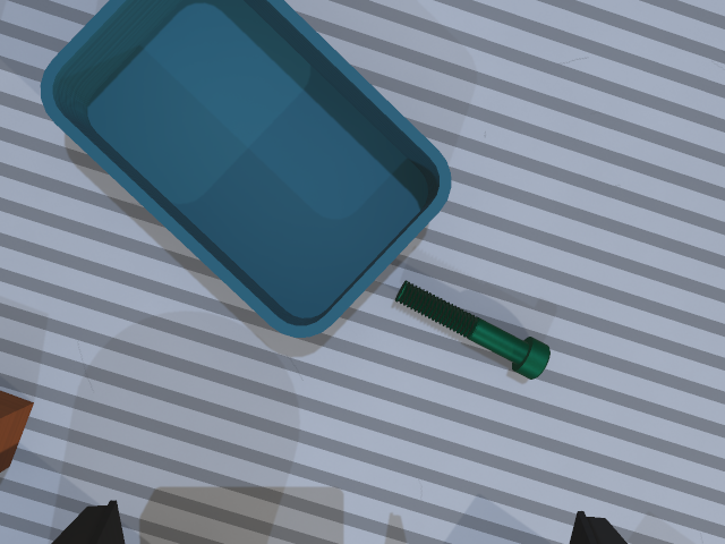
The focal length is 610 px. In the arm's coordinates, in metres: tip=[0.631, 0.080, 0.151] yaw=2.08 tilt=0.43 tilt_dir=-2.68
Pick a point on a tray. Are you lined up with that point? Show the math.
Tray: pixel (250, 147)
Going straight down, the gripper lands at: (343, 370)
Error right in the image ≈ -0.040 m
Error up in the image ≈ 0.089 m
Image right, in the arm's axes = (cos(yaw), sin(yaw)) = (cos(2.08), sin(2.08)) = (-0.487, 0.873)
Image up, in the arm's axes = (-sin(yaw), cos(yaw)) = (-0.873, -0.487)
Move = error right × image right + error up × image up = -0.040 × (-0.487, 0.873) + 0.089 × (-0.873, -0.487) = (-0.058, -0.078) m
New position = tip + move = (0.631, 0.080) + (-0.058, -0.078) = (0.573, 0.002) m
Distance to move = √((-0.058)² + (-0.078)²) = 0.097 m
Lined up (within 0.02 m)? 0.097 ≥ 0.02, so no
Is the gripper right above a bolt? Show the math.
Bolt: pixel (478, 331)
Going straight down, the gripper lands at: (343, 370)
Error right in the image ≈ 0.051 m
Error up in the image ≈ 0.018 m
Image right, in the arm's axes = (cos(yaw), sin(yaw)) = (cos(2.08), sin(2.08)) = (-0.487, 0.873)
Image up, in the arm's axes = (-sin(yaw), cos(yaw)) = (-0.873, -0.487)
Move = error right × image right + error up × image up = 0.051 × (-0.487, 0.873) + 0.018 × (-0.873, -0.487) = (-0.041, 0.036) m
New position = tip + move = (0.631, 0.080) + (-0.041, 0.036) = (0.590, 0.116) m
Distance to move = √((-0.041)² + 0.036²) = 0.055 m
Lined up (within 0.02 m)? 0.055 ≥ 0.02, so no
